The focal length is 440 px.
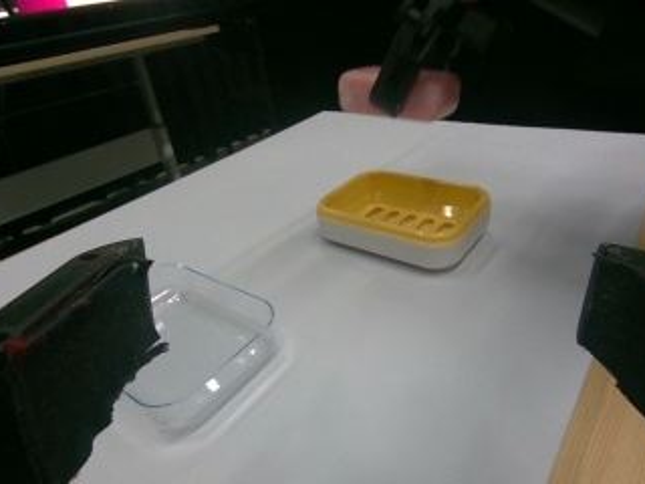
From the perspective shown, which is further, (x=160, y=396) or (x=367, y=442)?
(x=160, y=396)

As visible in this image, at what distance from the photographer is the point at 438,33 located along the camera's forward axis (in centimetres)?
26.0

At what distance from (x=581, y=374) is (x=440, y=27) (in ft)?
0.703

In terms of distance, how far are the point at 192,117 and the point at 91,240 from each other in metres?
1.905

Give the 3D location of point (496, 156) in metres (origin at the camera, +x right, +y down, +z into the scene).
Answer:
(0.205, -0.101, 0.513)

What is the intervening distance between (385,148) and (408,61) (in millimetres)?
315

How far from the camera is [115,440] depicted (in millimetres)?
240

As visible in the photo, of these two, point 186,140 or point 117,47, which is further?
point 186,140

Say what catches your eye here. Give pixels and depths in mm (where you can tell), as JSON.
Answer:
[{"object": "dish", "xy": [408, 216]}, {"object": "soap", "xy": [434, 95], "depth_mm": 293}]

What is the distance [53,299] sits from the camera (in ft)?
0.214

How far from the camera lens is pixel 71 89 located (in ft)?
5.840

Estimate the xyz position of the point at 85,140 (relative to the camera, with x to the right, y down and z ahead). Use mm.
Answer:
(-1018, -438, 1876)

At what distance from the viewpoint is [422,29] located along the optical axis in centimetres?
25.0

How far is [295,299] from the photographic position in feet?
1.078

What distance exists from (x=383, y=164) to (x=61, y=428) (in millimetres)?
497

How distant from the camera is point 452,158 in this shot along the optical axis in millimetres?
522

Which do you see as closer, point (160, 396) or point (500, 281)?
point (160, 396)

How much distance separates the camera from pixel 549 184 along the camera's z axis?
0.434 meters
